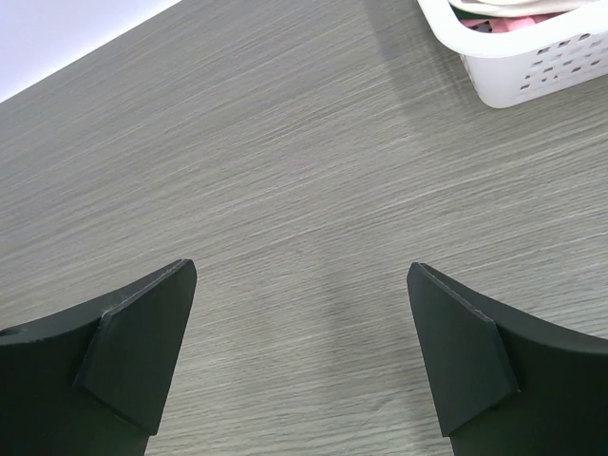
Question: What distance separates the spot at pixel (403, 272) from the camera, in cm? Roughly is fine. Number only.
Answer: 27

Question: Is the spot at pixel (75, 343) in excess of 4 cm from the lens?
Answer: Yes

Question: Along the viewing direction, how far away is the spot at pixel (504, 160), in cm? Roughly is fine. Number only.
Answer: 27

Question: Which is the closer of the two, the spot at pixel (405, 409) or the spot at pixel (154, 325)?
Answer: spot at pixel (154, 325)

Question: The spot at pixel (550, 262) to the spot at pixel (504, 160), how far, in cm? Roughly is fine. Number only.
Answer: 8

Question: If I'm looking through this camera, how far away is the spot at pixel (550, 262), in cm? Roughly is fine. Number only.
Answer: 23

